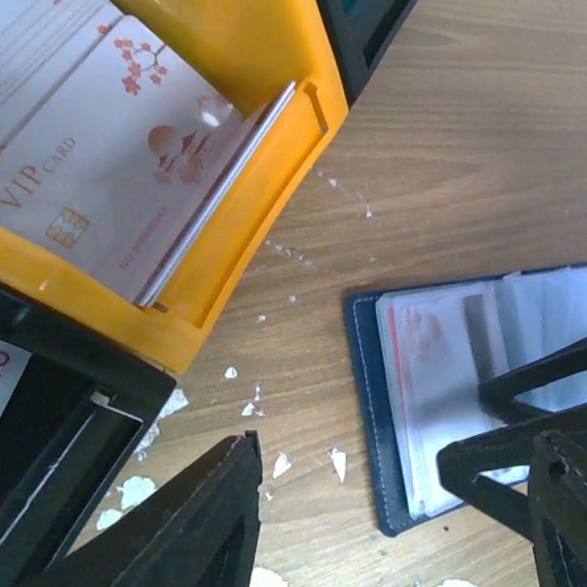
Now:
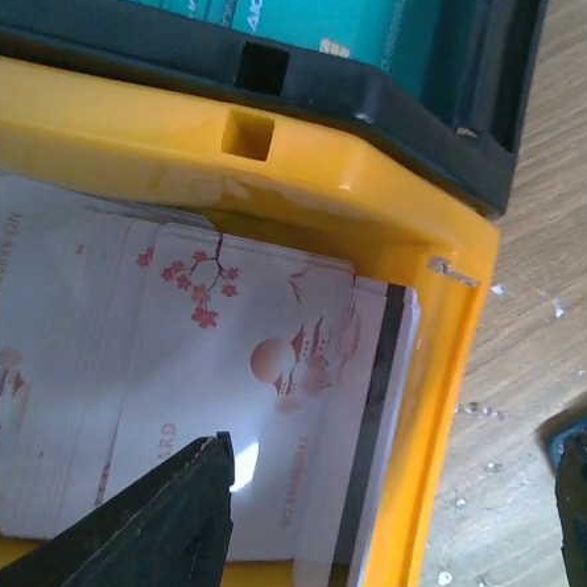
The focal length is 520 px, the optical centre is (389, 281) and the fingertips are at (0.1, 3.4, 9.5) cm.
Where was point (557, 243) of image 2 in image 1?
[379, 171]
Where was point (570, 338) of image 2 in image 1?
[371, 234]
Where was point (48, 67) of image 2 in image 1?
out of view
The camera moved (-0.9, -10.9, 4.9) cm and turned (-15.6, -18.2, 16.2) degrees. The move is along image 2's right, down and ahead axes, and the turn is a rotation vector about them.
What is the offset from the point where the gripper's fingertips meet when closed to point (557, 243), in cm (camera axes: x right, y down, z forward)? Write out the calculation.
Same point in image 1: (379, 171)
Lens distortion: small
Corrected for the turn = (379, 171) rotated by (15.6, 18.2, -16.2) degrees = (498, -14)
Shift in y = -14 - 243 = -257 px
Pixels from centre = -14 - 281 = -295 px
Depth = (focal length × move down - pixels from centre × move ahead) / shift = (520 × (-10.9) - (-295) × 4.9) / (-257) = (-5668 - (-1445.5)) / (-257) = -4222.5 / (-257) = 16.4 cm
Right of the camera = (x - centre x) × depth / focal length = (557 - 389) × 16.4 / 520 = 5.3 cm
Down from the camera = (y - centre y) × depth / focal length = (243 - 281) × 16.4 / 520 = -1.2 cm
From the fingertips = (right, down, depth) - fingertips = (5.3, -1.2, 16.4) - (0.1, 3.4, 9.5) = (5.2, -4.6, 6.9) cm
Would closing now pinch that exact spot? no
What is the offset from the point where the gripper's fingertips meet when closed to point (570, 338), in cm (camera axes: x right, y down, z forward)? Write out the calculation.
Same point in image 1: (371, 234)
Lens distortion: small
Corrected for the turn = (371, 234) rotated by (15.6, 18.2, -16.2) degrees = (508, 63)
Shift in y = 63 - 338 = -275 px
Pixels from centre = 63 - 281 = -218 px
Depth = (focal length × move down - pixels from centre × move ahead) / shift = (520 × (-10.9) - (-218) × 4.9) / (-275) = (-5668 - (-1068.2)) / (-275) = -4599.8 / (-275) = 16.7 cm
Right of the camera = (x - centre x) × depth / focal length = (570 - 389) × 16.7 / 520 = 5.8 cm
Down from the camera = (y - centre y) × depth / focal length = (338 - 281) × 16.7 / 520 = 1.8 cm
From the fingertips = (right, down, depth) - fingertips = (5.8, 1.8, 16.7) - (0.1, 3.4, 9.5) = (5.7, -1.6, 7.2) cm
Would closing now pinch that exact spot? no
